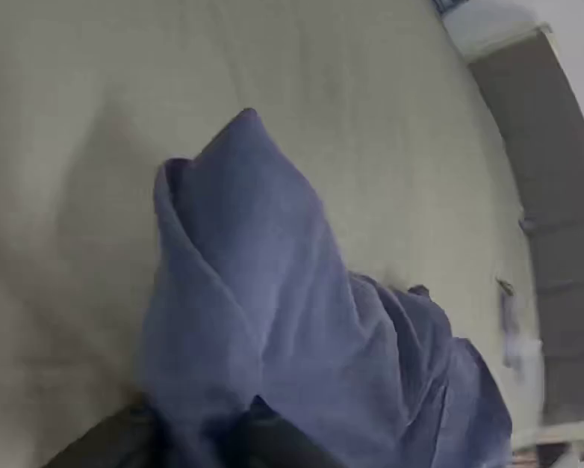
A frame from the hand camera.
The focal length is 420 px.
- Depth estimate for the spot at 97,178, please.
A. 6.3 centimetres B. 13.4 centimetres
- B. 13.4 centimetres
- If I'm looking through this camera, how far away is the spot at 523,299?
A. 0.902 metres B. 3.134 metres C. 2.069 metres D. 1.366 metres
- A. 0.902 metres
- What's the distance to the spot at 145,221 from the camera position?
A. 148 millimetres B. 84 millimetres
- A. 148 millimetres
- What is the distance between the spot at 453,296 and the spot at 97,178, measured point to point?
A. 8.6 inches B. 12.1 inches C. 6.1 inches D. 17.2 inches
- D. 17.2 inches
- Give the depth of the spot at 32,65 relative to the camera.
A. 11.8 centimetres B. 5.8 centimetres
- A. 11.8 centimetres
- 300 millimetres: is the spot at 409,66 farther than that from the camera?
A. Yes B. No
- A. Yes
